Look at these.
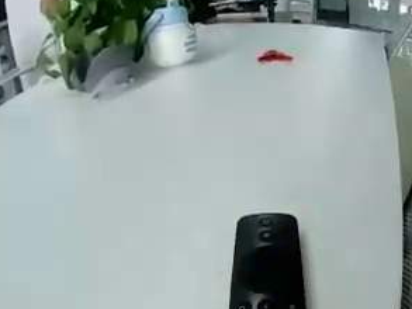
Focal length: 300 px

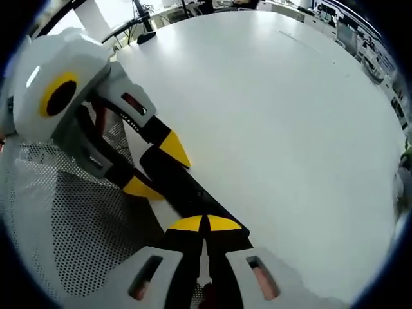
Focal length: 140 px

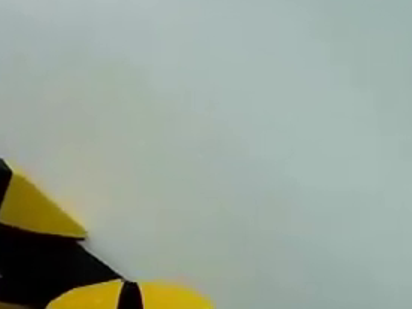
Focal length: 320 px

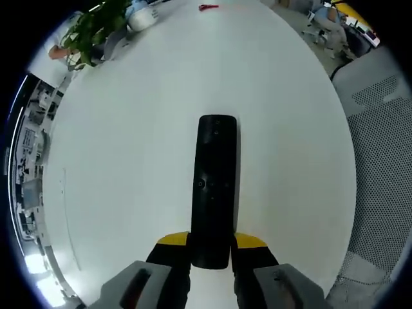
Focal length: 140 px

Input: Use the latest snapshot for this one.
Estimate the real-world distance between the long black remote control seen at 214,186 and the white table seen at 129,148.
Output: It's about 13 centimetres.
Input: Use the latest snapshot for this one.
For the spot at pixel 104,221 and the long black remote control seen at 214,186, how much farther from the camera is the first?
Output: Around 3 centimetres deeper.
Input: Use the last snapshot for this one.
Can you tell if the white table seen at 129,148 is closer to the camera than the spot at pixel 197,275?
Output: No.
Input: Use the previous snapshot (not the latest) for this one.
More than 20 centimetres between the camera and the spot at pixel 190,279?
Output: No.
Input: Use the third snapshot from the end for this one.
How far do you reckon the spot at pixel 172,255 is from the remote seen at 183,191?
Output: About 9 centimetres, straight-line.
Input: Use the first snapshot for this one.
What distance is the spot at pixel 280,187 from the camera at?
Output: That's 20 centimetres.
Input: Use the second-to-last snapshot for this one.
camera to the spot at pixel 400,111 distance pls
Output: Somewhere near 15 centimetres.
